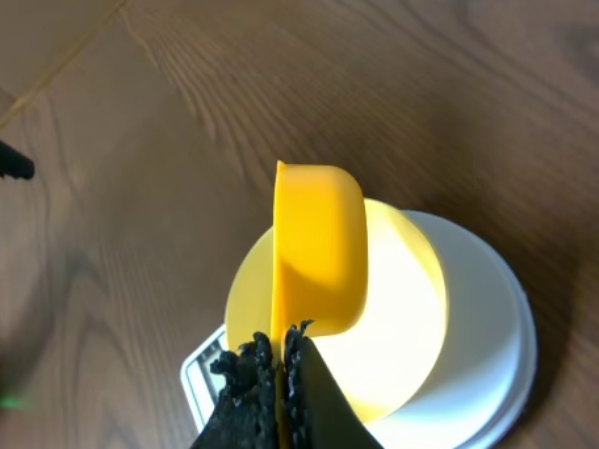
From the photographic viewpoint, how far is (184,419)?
316 millimetres

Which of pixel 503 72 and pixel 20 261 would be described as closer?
pixel 503 72

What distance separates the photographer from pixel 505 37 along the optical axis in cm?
34.4

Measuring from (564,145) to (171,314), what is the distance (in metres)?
0.323

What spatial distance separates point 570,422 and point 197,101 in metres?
0.456

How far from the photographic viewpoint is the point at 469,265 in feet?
0.774

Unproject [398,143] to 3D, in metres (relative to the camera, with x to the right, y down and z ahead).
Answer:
(0.078, -0.064, 0.344)

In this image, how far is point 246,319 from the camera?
0.807 feet

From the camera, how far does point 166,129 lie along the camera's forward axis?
0.509 m

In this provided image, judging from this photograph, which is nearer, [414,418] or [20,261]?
[414,418]

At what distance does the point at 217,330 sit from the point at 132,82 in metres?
0.441

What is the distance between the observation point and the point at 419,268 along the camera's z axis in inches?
8.10

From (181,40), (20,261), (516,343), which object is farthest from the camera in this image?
(181,40)

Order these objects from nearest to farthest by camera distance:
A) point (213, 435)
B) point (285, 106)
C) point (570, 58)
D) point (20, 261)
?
point (213, 435), point (570, 58), point (285, 106), point (20, 261)

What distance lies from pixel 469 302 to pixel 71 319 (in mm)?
390

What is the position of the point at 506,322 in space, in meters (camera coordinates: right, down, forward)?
(0.101, 0.048, 0.216)

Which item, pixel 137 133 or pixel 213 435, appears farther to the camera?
pixel 137 133

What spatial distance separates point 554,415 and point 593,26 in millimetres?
264

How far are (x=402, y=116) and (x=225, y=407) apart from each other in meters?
0.323

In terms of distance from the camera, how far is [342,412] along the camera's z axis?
65 millimetres

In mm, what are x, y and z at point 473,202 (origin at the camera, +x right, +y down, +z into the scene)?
(116, -15, 294)

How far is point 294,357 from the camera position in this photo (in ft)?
0.269

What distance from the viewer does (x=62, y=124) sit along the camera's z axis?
0.662 m
